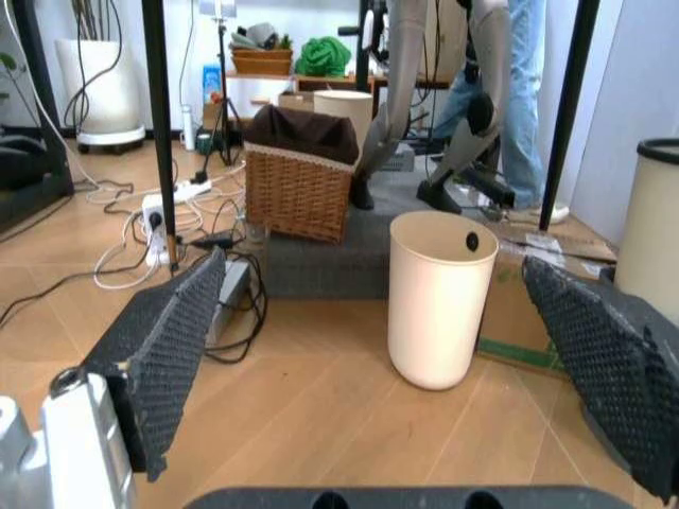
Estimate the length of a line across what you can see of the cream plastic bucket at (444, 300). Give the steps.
Real size ≈ 19.2 cm
Opposite edges: (389, 299), (484, 301)
Size in pixels = √((484 − 389)² + (301 − 299)²) = 95 px
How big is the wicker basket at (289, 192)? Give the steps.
Real size ≈ 29.4 cm
Opposite edges: (246, 184), (347, 204)
Size in pixels = √((347 − 246)² + (204 − 184)²) = 103 px
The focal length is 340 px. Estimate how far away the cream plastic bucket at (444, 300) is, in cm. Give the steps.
Depth = focal length × real size ÷ size in pixels = 340 × 19.2 ÷ 95 = 68.7 cm
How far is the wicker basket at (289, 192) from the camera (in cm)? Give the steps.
Depth = focal length × real size ÷ size in pixels = 340 × 29.4 ÷ 103 = 97.0 cm
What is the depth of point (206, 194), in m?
1.692
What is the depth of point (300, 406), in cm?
72.7
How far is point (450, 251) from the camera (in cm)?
83.0
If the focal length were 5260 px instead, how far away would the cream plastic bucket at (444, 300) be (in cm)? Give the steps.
Depth = focal length × real size ÷ size in pixels = 5260 × 19.2 ÷ 95 = 1063.1 cm
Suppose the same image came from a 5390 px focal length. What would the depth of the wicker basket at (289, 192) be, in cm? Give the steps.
Depth = focal length × real size ÷ size in pixels = 5390 × 29.4 ÷ 103 = 1538.5 cm
